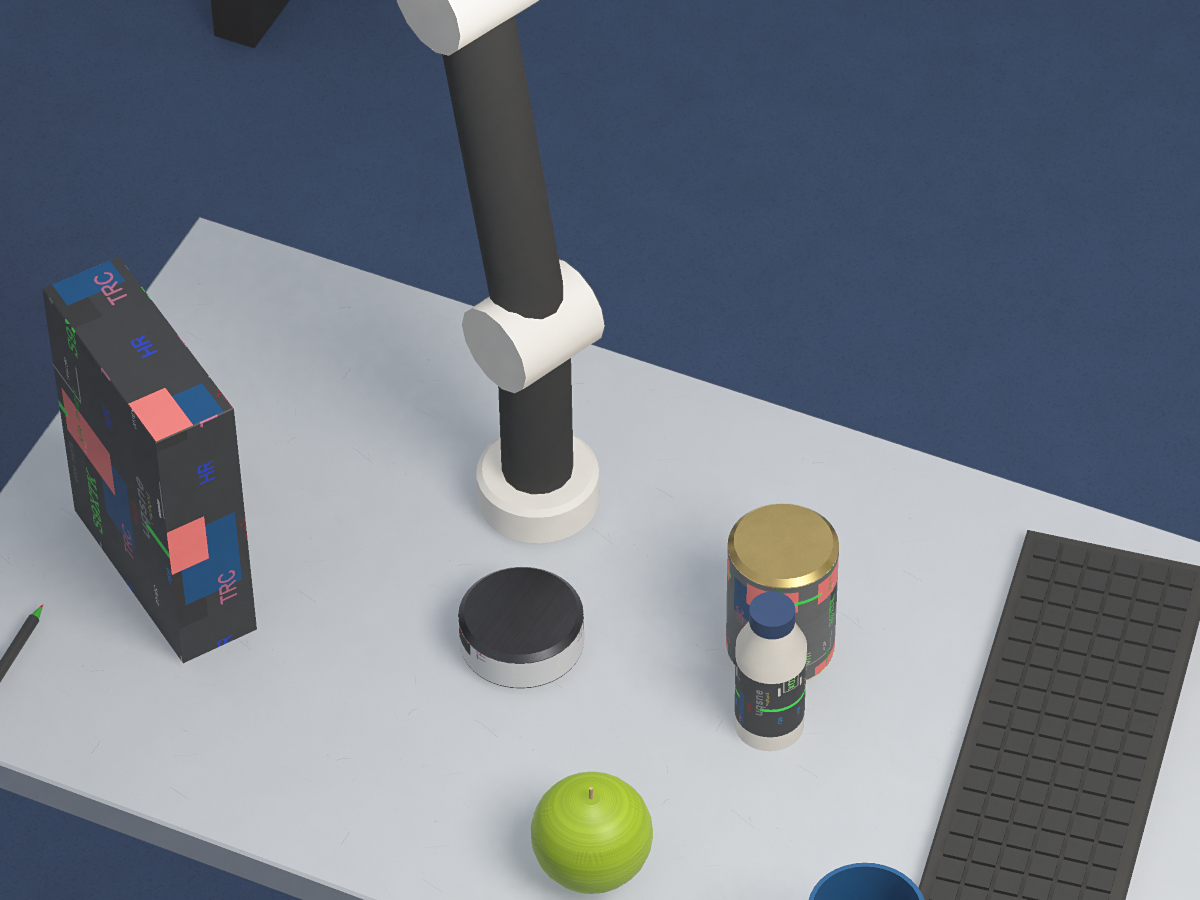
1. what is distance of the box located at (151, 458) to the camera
294 cm.
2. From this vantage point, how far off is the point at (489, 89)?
289 cm.
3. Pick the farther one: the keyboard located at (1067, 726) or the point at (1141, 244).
The point at (1141, 244).
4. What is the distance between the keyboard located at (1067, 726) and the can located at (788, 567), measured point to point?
22 cm.
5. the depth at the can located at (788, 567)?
299 cm.
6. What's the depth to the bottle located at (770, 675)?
296 cm.
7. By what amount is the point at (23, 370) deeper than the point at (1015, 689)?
111 cm.
